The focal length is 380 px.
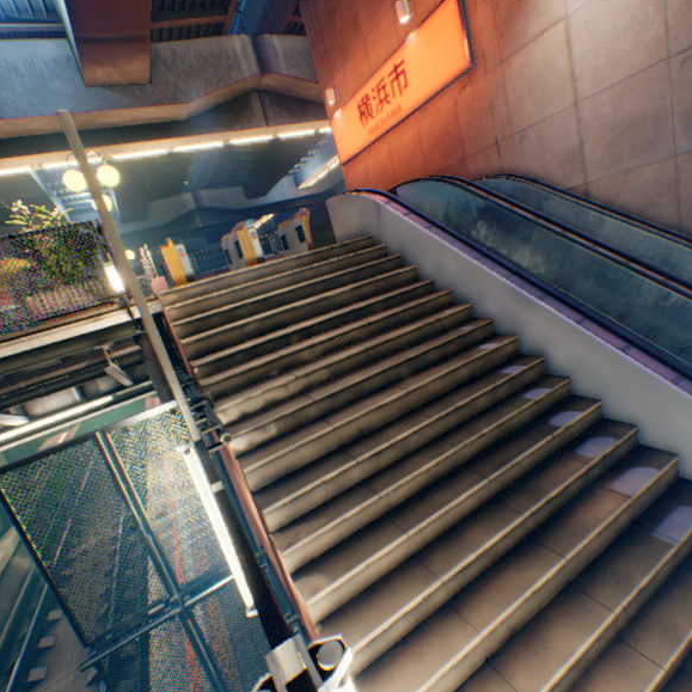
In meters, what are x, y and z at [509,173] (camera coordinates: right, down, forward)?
(3.97, -4.16, 9.41)

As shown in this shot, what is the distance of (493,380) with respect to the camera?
4.76 meters

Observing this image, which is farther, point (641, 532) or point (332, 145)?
point (332, 145)

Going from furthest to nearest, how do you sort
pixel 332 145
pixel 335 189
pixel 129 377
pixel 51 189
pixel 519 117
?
pixel 335 189, pixel 332 145, pixel 51 189, pixel 519 117, pixel 129 377

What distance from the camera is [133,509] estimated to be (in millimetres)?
4484

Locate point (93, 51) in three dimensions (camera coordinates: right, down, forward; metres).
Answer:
(-7.67, -8.93, 11.79)

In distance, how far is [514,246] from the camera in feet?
23.4

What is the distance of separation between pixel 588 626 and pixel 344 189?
4427cm

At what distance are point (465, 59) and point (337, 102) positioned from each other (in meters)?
6.31

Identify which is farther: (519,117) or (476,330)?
(519,117)

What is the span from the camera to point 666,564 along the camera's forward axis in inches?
132

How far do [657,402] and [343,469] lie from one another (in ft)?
11.1

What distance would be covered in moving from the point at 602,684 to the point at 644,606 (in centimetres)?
82

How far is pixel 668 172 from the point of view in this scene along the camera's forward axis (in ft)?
22.5

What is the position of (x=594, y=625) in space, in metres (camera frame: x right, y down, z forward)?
(1.92, 2.16, 2.92)

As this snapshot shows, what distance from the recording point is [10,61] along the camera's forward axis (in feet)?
40.4

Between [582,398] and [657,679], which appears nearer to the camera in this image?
[657,679]

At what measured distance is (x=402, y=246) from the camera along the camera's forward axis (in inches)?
268

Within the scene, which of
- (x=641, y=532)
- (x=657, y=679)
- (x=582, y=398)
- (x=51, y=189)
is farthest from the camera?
(x=51, y=189)

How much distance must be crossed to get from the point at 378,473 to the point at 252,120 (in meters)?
18.1

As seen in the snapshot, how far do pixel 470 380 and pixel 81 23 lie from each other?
14.0 metres

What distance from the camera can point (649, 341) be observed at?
5.73m

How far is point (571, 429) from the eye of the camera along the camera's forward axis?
438 cm
